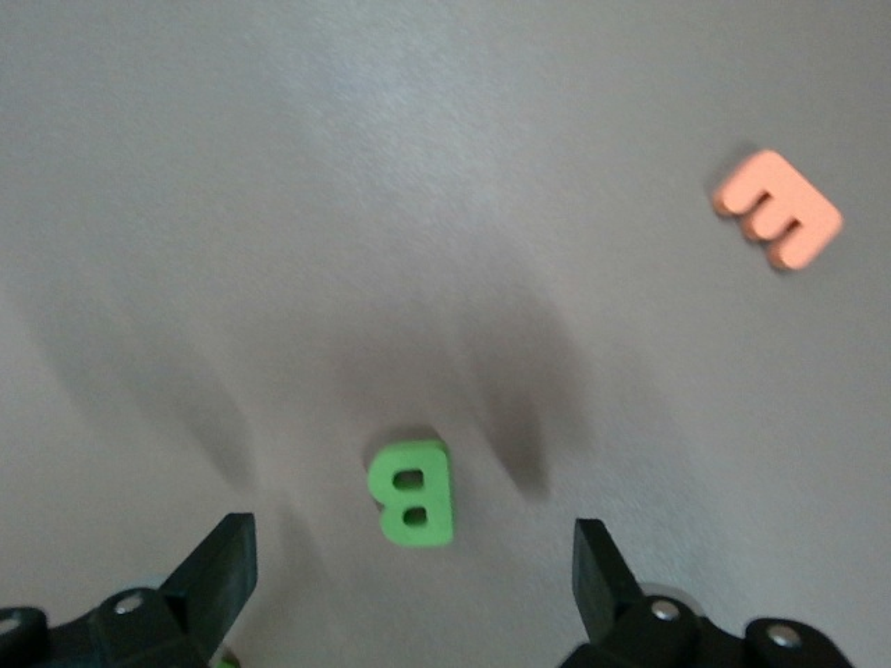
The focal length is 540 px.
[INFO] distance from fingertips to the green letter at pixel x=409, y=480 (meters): 0.02
